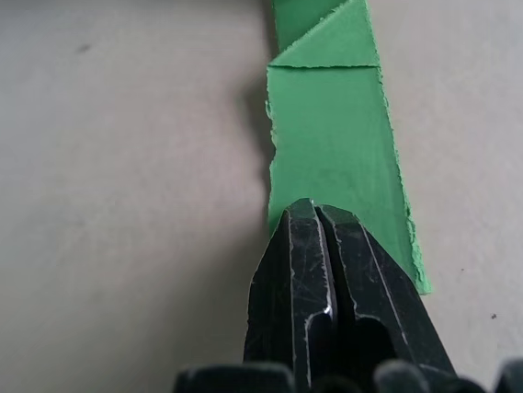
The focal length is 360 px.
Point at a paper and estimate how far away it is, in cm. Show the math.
Position in the image: (335, 158)
Edge pixels: (275, 144), (389, 119)
Span in the image = sqrt((389 - 275)^2 + (144 - 119)^2) = 117 px
True span ≈ 3.9 cm
Depth = focal length * true span / span in the image = 360 * 3.9 / 117 = 12.0 cm
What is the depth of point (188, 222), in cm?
10.7
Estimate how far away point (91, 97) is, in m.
0.132
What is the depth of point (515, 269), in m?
0.099
